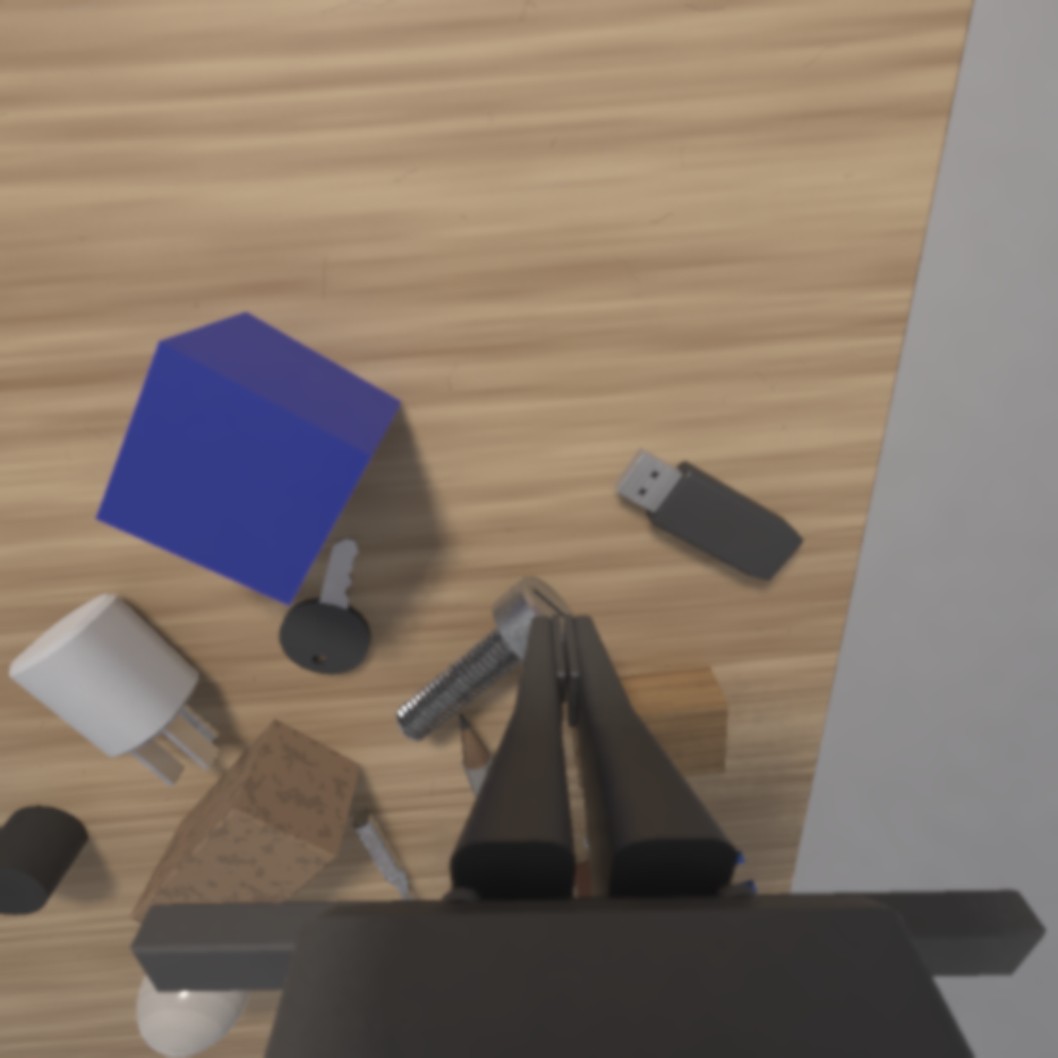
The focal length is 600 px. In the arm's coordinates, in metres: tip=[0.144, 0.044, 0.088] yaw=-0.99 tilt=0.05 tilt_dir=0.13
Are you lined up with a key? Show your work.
Key: pixel (327, 622)
Going straight down, the gripper lands at: (549, 566)
Error right in the picture ≈ -0.062 m
Error up in the picture ≈ -0.016 m
Picture right, in the arm's axes = (cos(yaw), sin(yaw)) = (cos(-0.99), sin(-0.99)) = (0.549, -0.836)
Picture up, in the arm's axes = (-sin(yaw), cos(yaw)) = (0.836, 0.549)
Move = error right × picture right + error up × picture up = -0.062 × (0.549, -0.836) + (-0.016) × (0.836, 0.549) = (-0.047, 0.043) m
Goal = tip + move = (0.144, 0.044) + (-0.047, 0.043) = (0.097, 0.087) m
Distance to move = √((-0.047)² + 0.043²) = 0.064 m
Lined up (within 0.02 m)? 0.064 ≥ 0.02, so no
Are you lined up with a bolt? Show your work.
Bolt: pixel (482, 658)
Going straight down, the gripper lands at: (549, 566)
Error right in the picture ≈ -0.018 m
Error up in the picture ≈ -0.019 m
Picture right, in the arm's axes = (cos(yaw), sin(yaw)) = (cos(-0.99), sin(-0.99)) = (0.549, -0.836)
Picture up, in the arm's axes = (-sin(yaw), cos(yaw)) = (0.836, 0.549)
Move = error right × picture right + error up × picture up = -0.018 × (0.549, -0.836) + (-0.019) × (0.836, 0.549) = (-0.026, 0.005) m
Goal = tip + move = (0.144, 0.044) + (-0.026, 0.005) = (0.118, 0.049) m
Distance to move = √((-0.026)² + 0.005²) = 0.026 m
Lined up (within 0.02 m)? 0.026 ≥ 0.02, so no
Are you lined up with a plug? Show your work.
Plug: pixel (709, 514)
Going straight down, the gripper lands at: (549, 566)
Error right in the picture ≈ 0.040 m
Error up in the picture ≈ 0.019 m
Picture right, in the arm's axes = (cos(yaw), sin(yaw)) = (cos(-0.99), sin(-0.99)) = (0.549, -0.836)
Picture up, in the arm's axes = (-sin(yaw), cos(yaw)) = (0.836, 0.549)
Move = error right × picture right + error up × picture up = 0.040 × (0.549, -0.836) + 0.019 × (0.836, 0.549) = (0.038, -0.023) m
Goal = tip + move = (0.144, 0.044) + (0.038, -0.023) = (0.182, 0.021) m
Distance to move = √(0.038² + (-0.023)²) = 0.044 m
Lined up (within 0.02 m)? 0.044 ≥ 0.02, so no
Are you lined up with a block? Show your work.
Block: pixel (681, 716)
Going straight down, the gripper lands at: (549, 566)
Error right in the picture ≈ 0.037 m
Error up in the picture ≈ -0.041 m
Picture right, in the arm's axes = (cos(yaw), sin(yaw)) = (cos(-0.99), sin(-0.99)) = (0.549, -0.836)
Picture up, in the arm's axes = (-sin(yaw), cos(yaw)) = (0.836, 0.549)
Move = error right × picture right + error up × picture up = 0.037 × (0.549, -0.836) + (-0.041) × (0.836, 0.549) = (-0.014, -0.053) m
Goal = tip + move = (0.144, 0.044) + (-0.014, -0.053) = (0.130, -0.009) m
Distance to move = √((-0.014)² + (-0.053)²) = 0.055 m
Lined up (within 0.02 m)? 0.055 ≥ 0.02, so no
